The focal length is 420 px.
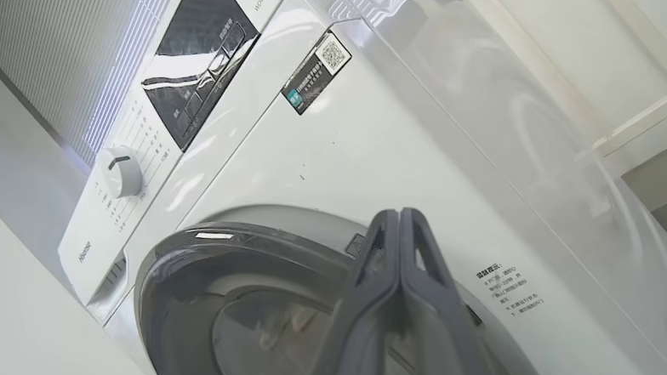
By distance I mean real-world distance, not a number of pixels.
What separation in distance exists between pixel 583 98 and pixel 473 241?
82.7 cm

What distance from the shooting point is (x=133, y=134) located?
0.45m

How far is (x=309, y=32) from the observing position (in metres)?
0.28

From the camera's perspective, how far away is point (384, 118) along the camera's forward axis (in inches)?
10.75

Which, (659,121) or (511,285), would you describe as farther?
(659,121)

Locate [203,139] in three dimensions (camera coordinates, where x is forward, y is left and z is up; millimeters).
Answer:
(383, 113, 43)

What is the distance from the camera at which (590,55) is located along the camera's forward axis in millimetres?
859

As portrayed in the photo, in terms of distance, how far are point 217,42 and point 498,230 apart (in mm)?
254

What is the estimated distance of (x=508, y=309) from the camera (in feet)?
0.96

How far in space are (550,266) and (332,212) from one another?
16.4 centimetres

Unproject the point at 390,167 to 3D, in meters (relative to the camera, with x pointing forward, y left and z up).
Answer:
(0.290, -0.041, 0.013)

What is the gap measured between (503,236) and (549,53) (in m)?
0.81

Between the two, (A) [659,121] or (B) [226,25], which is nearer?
(B) [226,25]

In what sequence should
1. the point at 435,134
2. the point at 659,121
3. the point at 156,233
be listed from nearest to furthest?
1. the point at 435,134
2. the point at 156,233
3. the point at 659,121

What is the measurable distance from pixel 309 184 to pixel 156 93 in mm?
180

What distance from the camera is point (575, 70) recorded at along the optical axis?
0.89 m

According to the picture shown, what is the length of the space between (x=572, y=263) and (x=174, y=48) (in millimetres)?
364

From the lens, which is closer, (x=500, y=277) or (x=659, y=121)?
(x=500, y=277)

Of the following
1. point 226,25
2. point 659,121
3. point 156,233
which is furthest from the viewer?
point 659,121

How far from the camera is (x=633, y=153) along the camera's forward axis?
0.92m

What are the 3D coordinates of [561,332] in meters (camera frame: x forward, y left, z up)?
(0.279, -0.158, -0.101)

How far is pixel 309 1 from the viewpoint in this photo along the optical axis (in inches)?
10.71

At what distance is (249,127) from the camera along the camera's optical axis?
0.34m
